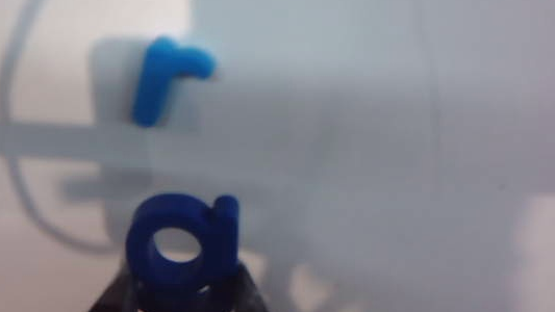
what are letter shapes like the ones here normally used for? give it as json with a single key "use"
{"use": "learning letters and spelling out words"}
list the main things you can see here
two blue letters, pale surface, dark gripper tips
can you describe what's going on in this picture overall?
it's a blurry close-up of a pale, whitish surface with two blue letter shapes, one a brighter blue and one darker. the darker one is near the bottom edge, right by some dark gripper parts. there are also soft shadows and a faint curved line on the left.
Distance from the end of the fingers to the dark blue looped letter at (180, 243), please. Use a full sentence.
The Euclidean distance from the gripper fingertips to the dark blue looped letter at (180, 243) is 45mm.
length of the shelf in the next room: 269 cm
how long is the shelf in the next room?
269 cm
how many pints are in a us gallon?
there are 8 pints in a us gallon.
